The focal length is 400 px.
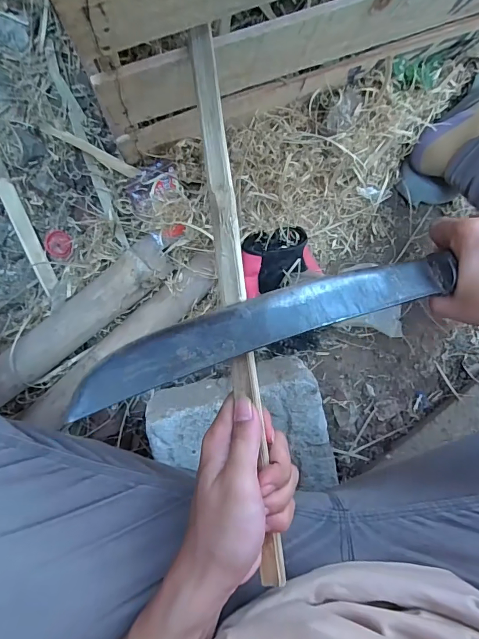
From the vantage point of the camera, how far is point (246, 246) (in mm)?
486

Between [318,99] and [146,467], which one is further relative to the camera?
[318,99]

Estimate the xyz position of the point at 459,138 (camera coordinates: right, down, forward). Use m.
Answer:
(0.262, -0.216, 0.479)

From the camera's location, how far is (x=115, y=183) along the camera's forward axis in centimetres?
50.2

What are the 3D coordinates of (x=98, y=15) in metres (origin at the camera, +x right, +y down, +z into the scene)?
(-0.081, -0.174, 0.231)

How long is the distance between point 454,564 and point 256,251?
1.165 feet

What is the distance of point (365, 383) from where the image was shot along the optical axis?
1.871ft

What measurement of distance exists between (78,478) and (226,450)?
12.1 cm

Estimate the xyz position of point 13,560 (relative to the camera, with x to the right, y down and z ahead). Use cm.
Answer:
(-15.7, 16.7, 27.9)

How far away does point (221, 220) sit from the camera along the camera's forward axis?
29.1 centimetres

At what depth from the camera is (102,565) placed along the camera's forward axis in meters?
0.293

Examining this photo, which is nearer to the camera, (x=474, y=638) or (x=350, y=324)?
(x=474, y=638)

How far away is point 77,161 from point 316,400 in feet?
1.365

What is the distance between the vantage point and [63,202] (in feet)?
1.727

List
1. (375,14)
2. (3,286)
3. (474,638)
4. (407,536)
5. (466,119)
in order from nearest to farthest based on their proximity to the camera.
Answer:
(474,638)
(407,536)
(375,14)
(466,119)
(3,286)

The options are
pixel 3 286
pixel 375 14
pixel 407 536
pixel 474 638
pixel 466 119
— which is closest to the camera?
pixel 474 638

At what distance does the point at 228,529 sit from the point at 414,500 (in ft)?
0.563

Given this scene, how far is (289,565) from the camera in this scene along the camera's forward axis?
311 millimetres

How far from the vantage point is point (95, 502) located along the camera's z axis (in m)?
0.298

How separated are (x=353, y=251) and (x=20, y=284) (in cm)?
45.3

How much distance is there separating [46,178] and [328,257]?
15.03 inches

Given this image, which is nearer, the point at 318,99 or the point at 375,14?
the point at 375,14

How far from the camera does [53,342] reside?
1.512 ft
